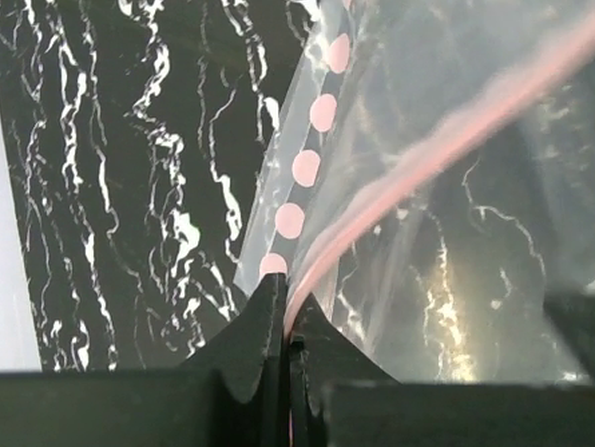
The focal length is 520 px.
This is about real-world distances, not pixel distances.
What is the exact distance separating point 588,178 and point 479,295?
9.4 cm

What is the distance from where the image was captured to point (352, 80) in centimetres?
36.5

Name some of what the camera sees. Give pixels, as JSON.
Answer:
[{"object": "clear zip-top bag", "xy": [495, 206]}]

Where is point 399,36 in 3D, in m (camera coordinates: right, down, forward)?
(0.068, -0.124, 0.346)

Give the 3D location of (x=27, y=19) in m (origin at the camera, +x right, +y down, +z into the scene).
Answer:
(-0.286, -0.216, 0.546)

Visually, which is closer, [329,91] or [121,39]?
[329,91]

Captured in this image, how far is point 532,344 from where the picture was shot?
1.034 feet

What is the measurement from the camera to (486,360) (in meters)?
0.330

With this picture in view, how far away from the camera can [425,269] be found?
1.136ft

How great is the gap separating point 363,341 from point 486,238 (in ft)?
0.368

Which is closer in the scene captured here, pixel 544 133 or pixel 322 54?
pixel 544 133

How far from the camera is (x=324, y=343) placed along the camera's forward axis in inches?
3.81

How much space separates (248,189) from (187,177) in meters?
0.063

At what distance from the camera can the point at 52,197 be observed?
1.758 feet

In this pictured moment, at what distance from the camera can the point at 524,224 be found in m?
0.315

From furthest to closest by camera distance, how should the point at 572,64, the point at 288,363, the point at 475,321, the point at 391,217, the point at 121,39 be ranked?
the point at 121,39 → the point at 391,217 → the point at 475,321 → the point at 572,64 → the point at 288,363

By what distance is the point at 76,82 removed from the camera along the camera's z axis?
511 mm
